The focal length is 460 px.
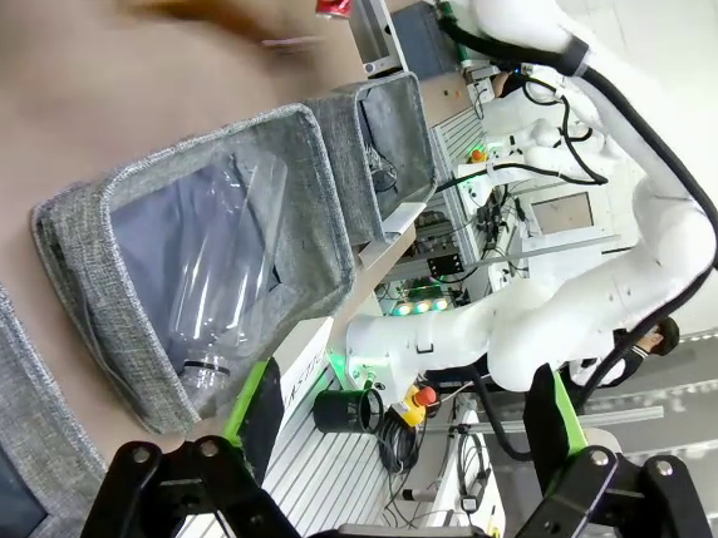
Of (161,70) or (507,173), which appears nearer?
(161,70)

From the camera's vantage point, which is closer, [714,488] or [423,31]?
[423,31]

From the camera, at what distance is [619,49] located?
260.4cm

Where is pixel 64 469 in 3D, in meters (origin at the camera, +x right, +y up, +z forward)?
(-0.214, -0.145, 0.259)

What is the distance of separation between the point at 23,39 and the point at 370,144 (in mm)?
611

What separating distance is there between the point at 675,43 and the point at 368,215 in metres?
3.23

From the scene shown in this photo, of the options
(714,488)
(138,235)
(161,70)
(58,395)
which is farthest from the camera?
(714,488)

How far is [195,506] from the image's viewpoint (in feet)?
0.33

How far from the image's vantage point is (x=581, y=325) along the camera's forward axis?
631mm

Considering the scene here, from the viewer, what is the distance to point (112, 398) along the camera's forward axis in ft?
1.10

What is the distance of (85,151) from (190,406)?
23.8cm

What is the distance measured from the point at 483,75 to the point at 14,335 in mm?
2690

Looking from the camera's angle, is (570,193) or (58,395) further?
(570,193)

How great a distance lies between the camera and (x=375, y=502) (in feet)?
3.03

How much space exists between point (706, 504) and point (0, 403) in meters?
3.30

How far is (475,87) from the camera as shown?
8.142 feet

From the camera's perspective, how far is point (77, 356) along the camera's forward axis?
1.032 feet

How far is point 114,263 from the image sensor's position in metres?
0.25

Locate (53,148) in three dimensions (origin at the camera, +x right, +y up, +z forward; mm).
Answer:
(-258, 100, 313)

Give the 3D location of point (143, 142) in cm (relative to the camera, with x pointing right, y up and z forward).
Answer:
(-21.1, 12.3, 39.9)

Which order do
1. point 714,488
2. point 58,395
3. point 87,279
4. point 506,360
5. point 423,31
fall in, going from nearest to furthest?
point 58,395
point 87,279
point 506,360
point 423,31
point 714,488

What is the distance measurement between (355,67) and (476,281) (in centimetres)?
155.8

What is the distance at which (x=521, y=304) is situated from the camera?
753 millimetres
